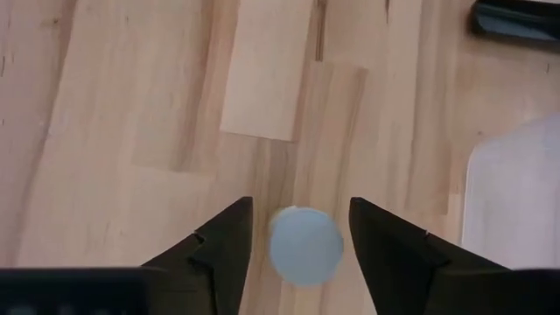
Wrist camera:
Please tell me how far I should go up or down in the end effector's frame to center on the white-capped bottle at [304, 245].
Nudge it 0.7 cm down.

what depth is the white-capped bottle at [304, 245] at
It's about 9.8 cm away.

